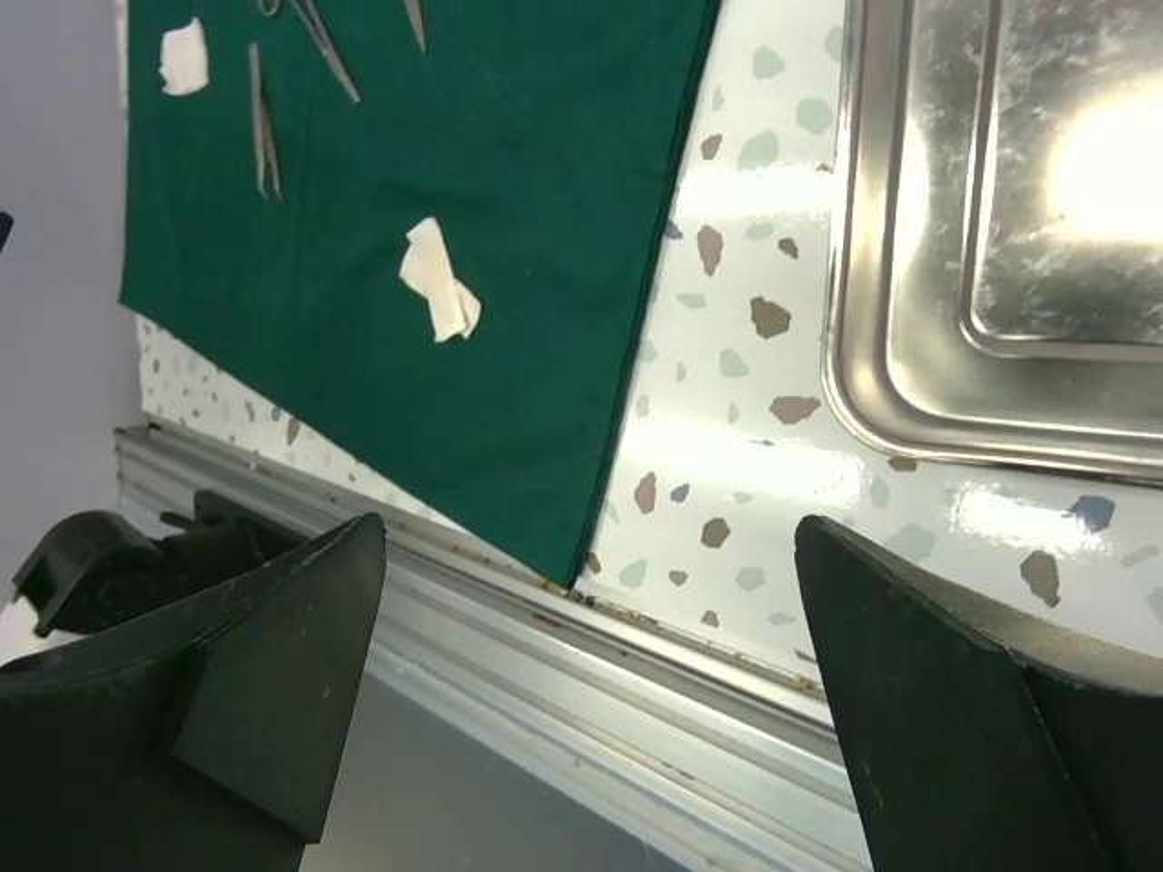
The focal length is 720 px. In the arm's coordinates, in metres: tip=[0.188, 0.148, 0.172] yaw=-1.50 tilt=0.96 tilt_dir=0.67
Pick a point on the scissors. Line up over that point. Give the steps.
Scissors: at (317, 31)
Where the gripper would land: (859, 451)
Error right in the image ~ -0.346 m
Error up in the image ~ 0.240 m
Image right, in the arm's axes = (cos(yaw), sin(yaw)) = (cos(-1.50), sin(-1.50)) = (0.071, -0.997)
Image up, in the arm's axes = (-sin(yaw), cos(yaw)) = (0.997, 0.071)
Move = error right * image right + error up * image up = -0.346 * (0.071, -0.997) + 0.240 * (0.997, 0.071) = (0.215, 0.362) m
Target = tip + move = (0.188, 0.148) + (0.215, 0.362) = (0.403, 0.510) m
Length of the move = sqrt(0.215**2 + 0.362**2) = 0.421 m
Lined up before moving (within 0.02 m)? 0.421 >= 0.02, so no
